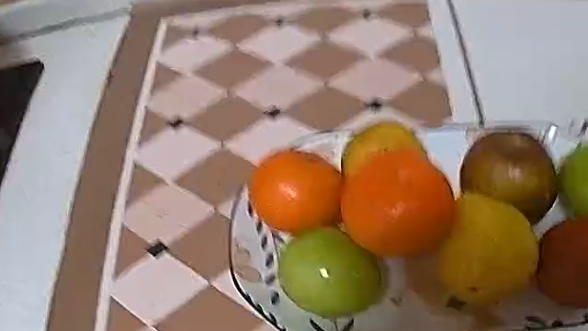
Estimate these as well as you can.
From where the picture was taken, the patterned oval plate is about 35.1 cm away.
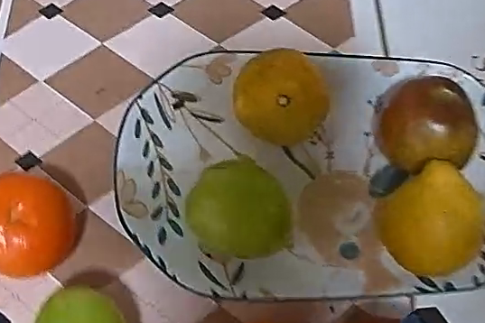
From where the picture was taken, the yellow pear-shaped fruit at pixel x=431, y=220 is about 28.2 cm away.
